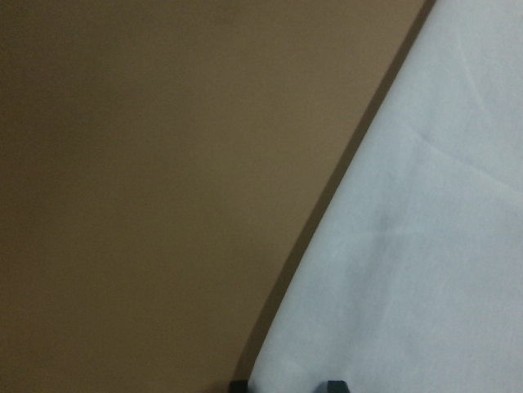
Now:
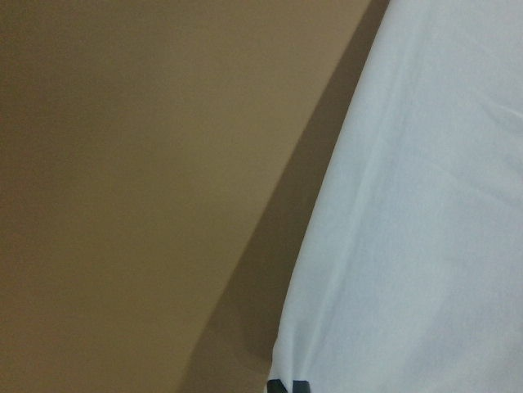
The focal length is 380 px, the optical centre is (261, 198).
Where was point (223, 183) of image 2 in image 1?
[244, 218]
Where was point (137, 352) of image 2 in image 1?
out of view
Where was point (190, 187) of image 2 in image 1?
[203, 221]
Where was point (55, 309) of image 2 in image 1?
[30, 375]
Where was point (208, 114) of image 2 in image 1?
[228, 131]
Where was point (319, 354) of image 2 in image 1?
out of view
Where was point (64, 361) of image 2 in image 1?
out of view
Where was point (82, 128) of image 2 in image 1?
[72, 146]
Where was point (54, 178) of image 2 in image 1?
[34, 208]
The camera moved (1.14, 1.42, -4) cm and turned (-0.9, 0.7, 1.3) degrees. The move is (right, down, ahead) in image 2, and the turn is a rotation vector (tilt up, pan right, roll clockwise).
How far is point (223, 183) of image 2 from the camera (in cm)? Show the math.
Match in image 1: (244, 218)
Lens distortion: small
With the camera's turn undone = (244, 218) rotated by (0.9, -0.7, -1.3) degrees = (240, 212)
Parallax in y = 212 - 183 = 29 px
Pixels from centre = 212 - 198 = 14 px
Depth = (focal length · move down - pixels from centre · move ahead) / parallax = (380 · 1.42 - 14 · (-4)) / 29 = (539.6 - (-56)) / 29 = 595.6 / 29 = 20.5 cm
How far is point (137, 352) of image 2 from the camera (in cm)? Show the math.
Match in image 1: out of view, so can't triangulate
Estimated depth ≈ 19.1 cm
